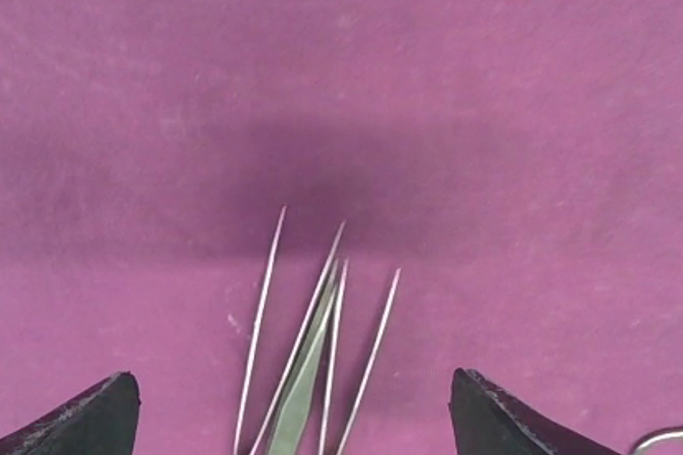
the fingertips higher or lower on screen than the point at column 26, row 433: higher
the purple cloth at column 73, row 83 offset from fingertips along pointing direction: 2.7 inches
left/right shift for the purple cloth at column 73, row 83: 2.3 inches left
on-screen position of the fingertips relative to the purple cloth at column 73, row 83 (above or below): below
